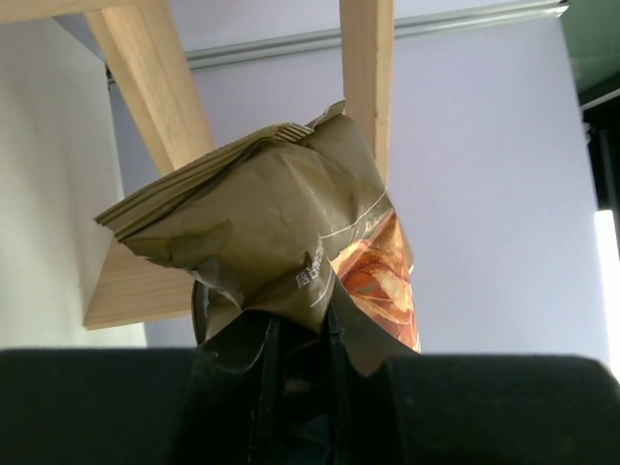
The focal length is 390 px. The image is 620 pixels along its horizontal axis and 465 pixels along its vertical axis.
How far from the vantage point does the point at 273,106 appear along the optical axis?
79.4 centimetres

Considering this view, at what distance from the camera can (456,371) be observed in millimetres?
33

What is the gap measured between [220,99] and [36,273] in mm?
486

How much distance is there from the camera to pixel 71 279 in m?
0.528

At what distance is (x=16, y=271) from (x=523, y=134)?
89.5 centimetres

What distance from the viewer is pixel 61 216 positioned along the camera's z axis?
529 millimetres

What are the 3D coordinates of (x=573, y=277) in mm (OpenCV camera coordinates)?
(548, 94, 788)

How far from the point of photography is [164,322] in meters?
0.795

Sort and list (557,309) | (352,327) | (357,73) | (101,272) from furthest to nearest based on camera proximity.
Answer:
1. (557,309)
2. (101,272)
3. (357,73)
4. (352,327)

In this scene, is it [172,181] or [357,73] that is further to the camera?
[357,73]

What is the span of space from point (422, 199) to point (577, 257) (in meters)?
0.347

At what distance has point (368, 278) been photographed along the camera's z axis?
0.494ft

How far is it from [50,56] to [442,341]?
0.847 metres

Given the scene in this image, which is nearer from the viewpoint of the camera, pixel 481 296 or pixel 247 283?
pixel 247 283

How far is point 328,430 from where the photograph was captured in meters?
0.097

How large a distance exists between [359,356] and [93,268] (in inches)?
24.33

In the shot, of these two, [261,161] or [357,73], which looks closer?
[261,161]

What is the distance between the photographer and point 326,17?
0.748m

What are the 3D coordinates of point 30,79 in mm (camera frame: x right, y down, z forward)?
(-373, -204, 511)

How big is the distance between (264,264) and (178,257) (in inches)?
0.92

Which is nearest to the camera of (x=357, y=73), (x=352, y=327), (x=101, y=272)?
(x=352, y=327)

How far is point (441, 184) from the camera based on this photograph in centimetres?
79.2

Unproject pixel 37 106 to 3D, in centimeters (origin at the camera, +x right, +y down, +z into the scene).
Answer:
(-36.8, -17.0, 51.8)
